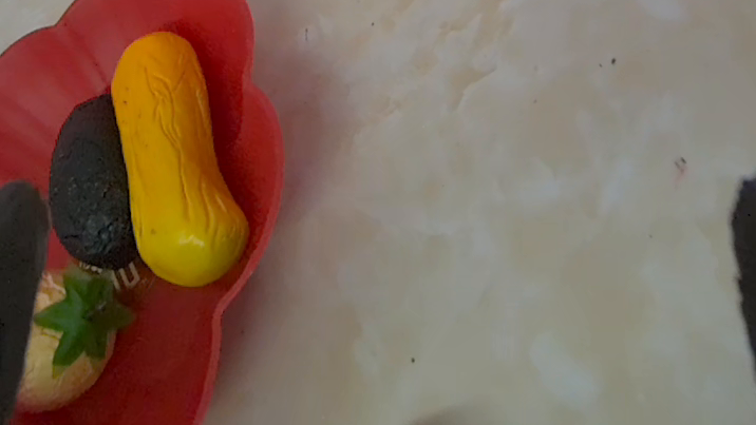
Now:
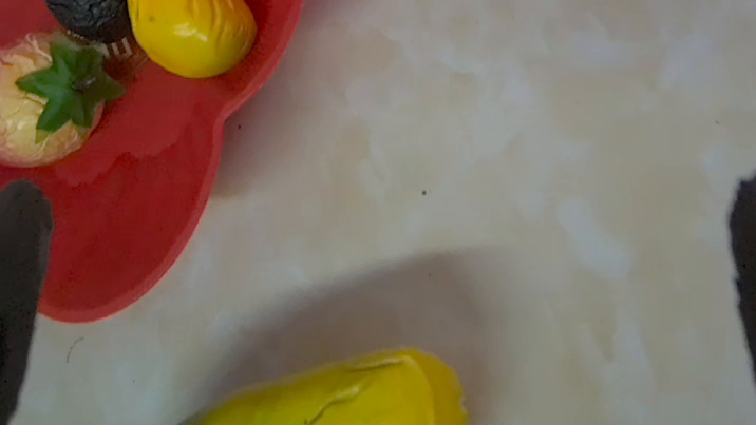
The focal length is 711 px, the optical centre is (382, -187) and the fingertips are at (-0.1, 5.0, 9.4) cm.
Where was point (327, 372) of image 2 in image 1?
out of view
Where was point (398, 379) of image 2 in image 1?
out of view
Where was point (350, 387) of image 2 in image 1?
out of view
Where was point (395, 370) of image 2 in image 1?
out of view
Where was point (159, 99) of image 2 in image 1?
[166, 316]
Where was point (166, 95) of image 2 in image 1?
[171, 310]
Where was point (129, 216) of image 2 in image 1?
out of view
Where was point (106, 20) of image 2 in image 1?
[113, 244]
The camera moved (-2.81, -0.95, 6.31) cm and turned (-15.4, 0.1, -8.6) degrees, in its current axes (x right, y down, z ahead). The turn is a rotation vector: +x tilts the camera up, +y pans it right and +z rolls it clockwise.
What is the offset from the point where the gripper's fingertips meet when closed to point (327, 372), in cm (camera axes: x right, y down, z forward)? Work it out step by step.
In image 1: out of view, so can't triangulate
Depth ≈ 21.1 cm
Right of the camera ≈ -1.6 cm
Down from the camera ≈ 15.6 cm
From the fingertips = (right, down, depth) - fingertips = (-1.6, 15.6, 21.1) - (-0.1, 5.0, 9.4) = (-1.5, 10.6, 11.7) cm
Between the fingers? no
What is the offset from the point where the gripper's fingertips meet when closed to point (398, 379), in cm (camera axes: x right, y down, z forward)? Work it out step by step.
In image 1: out of view, so can't triangulate
Depth ≈ 20.0 cm
Right of the camera ≈ 0.5 cm
Down from the camera ≈ 14.9 cm
From the fingertips = (right, down, depth) - fingertips = (0.5, 14.9, 20.0) - (-0.1, 5.0, 9.4) = (0.6, 9.9, 10.6) cm
Between the fingers? no
